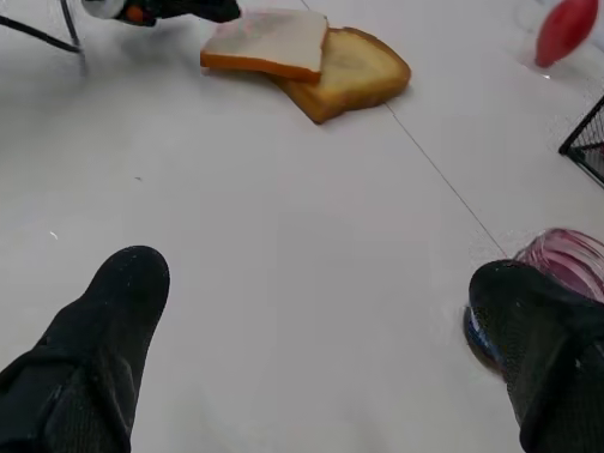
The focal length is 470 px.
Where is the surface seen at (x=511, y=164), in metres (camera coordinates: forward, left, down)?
(0.445, -0.191, -0.056)

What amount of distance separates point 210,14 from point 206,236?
0.230 m

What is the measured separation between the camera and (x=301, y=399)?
0.817 ft

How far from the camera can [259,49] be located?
0.429 m

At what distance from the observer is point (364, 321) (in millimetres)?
291

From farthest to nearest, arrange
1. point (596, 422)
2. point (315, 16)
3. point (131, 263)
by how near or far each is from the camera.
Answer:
point (315, 16) → point (131, 263) → point (596, 422)

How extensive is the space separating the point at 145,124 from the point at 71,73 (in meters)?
0.086

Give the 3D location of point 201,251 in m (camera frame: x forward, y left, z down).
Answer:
(0.298, 0.064, 0.016)

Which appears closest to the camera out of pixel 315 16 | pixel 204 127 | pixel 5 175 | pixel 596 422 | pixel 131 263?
pixel 596 422

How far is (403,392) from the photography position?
26.7 cm

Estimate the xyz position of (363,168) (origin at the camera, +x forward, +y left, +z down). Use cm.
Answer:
(39.5, -5.1, -4.7)

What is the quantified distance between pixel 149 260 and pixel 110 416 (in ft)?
0.117

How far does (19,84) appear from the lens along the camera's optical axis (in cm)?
36.4

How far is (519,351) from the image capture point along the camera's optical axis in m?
0.087

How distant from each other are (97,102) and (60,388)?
1.179 feet

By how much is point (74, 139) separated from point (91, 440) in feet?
1.055

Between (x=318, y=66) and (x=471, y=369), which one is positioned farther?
(x=318, y=66)

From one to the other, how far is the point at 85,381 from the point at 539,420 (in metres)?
0.072

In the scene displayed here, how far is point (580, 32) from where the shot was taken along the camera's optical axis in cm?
53.9

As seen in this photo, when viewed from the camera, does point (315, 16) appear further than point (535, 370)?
Yes

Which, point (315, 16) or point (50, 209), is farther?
point (315, 16)

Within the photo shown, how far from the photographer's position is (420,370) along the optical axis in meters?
0.279

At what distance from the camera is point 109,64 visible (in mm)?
408
